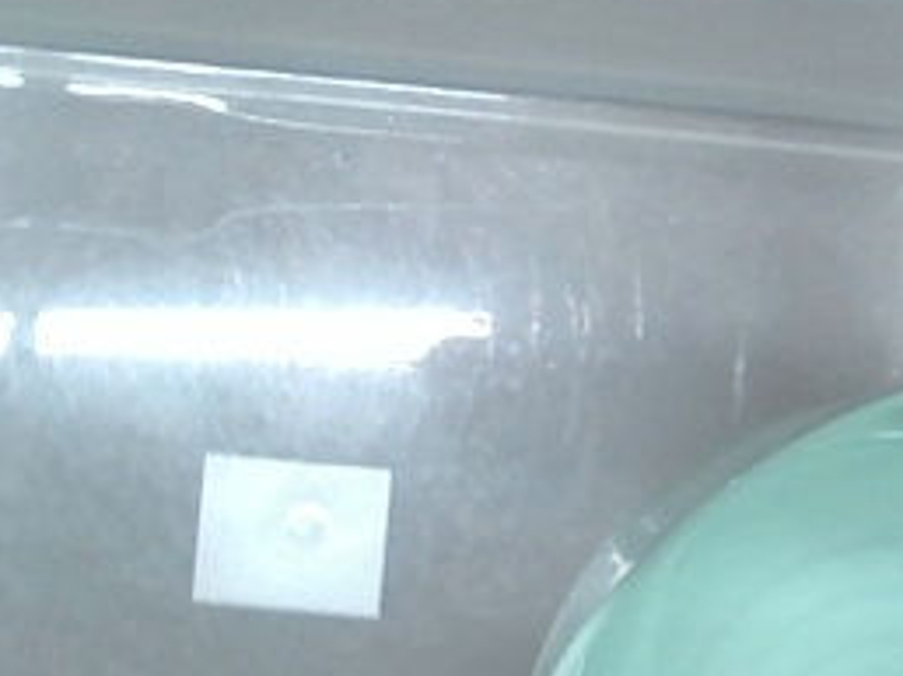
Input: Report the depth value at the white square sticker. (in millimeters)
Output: 323 millimetres
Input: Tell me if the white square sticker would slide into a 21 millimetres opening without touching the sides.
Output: no
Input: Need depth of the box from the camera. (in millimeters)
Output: 321 millimetres
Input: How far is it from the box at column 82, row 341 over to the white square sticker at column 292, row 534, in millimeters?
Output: 68 millimetres
